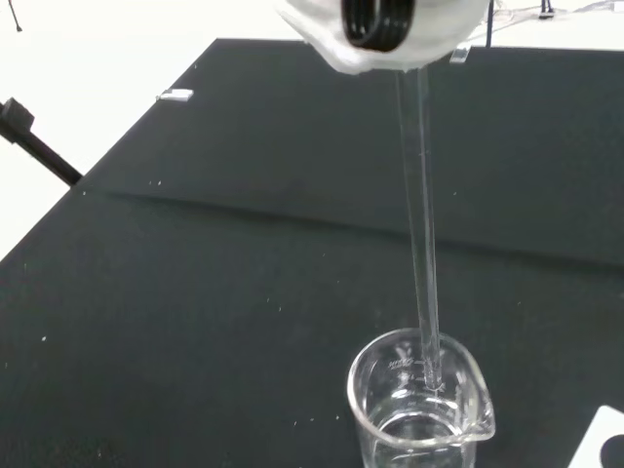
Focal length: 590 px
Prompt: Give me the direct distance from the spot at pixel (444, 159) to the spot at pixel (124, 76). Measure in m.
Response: About 2.031 m

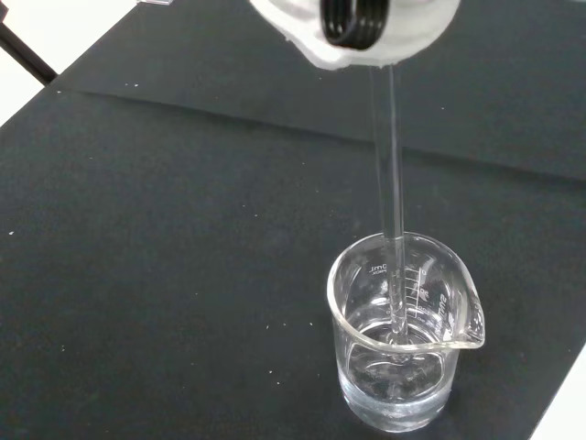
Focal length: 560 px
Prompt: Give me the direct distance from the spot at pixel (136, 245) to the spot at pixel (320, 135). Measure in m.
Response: About 0.182 m

